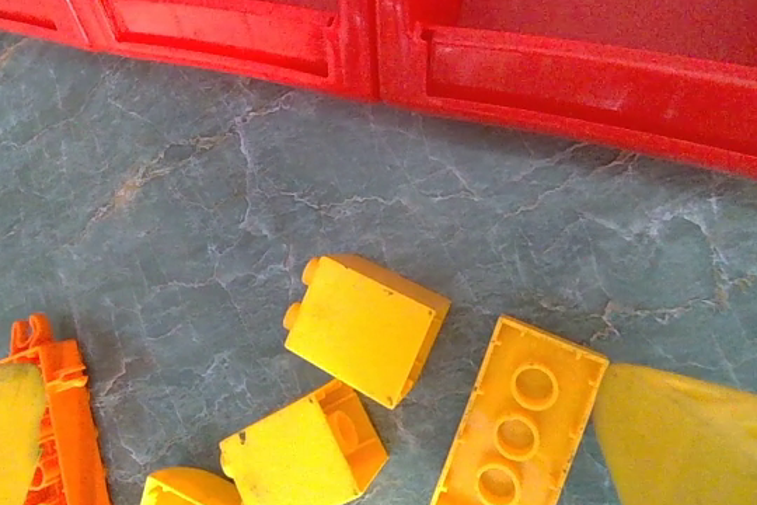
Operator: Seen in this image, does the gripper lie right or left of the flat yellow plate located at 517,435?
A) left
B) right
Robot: A
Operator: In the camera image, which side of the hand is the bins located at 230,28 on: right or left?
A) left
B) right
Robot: A
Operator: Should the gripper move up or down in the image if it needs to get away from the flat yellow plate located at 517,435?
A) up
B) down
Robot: A
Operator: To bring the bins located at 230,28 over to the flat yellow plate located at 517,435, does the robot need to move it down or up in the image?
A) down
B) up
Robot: A
